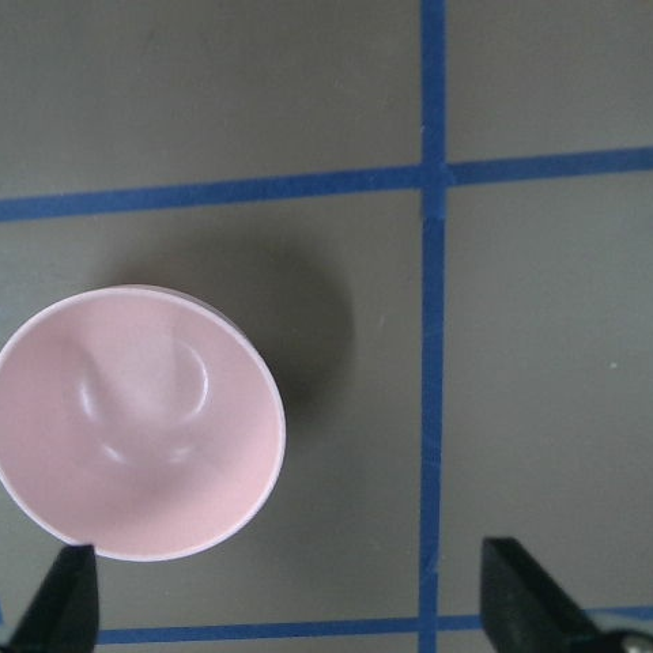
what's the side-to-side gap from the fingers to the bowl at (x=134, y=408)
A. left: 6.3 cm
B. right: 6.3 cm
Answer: A
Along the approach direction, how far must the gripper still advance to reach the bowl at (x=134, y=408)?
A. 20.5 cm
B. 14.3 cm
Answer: B
